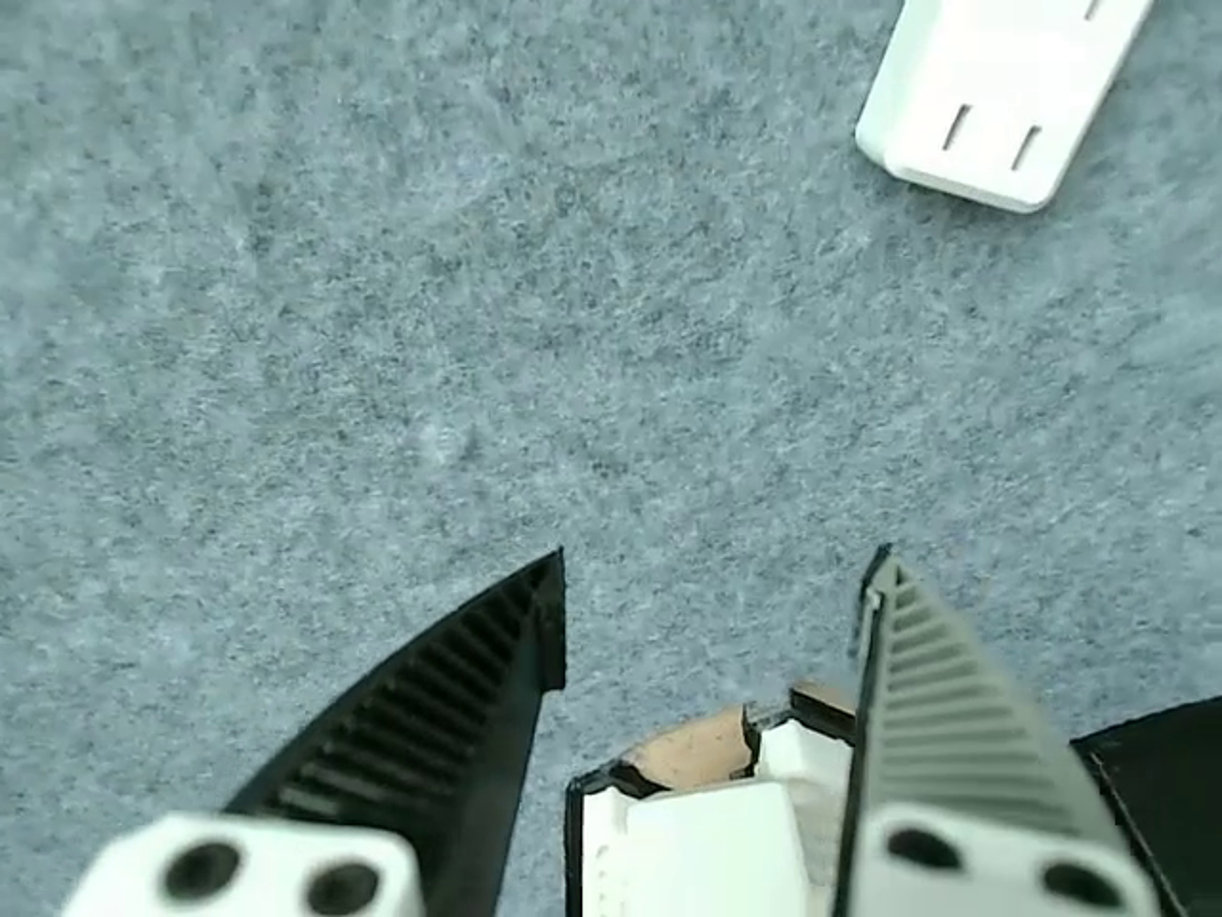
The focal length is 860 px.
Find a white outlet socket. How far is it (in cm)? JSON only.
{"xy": [1005, 85], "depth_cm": 12.8}
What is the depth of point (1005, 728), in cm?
9.1
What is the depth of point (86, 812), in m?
0.250
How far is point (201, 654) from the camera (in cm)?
21.6
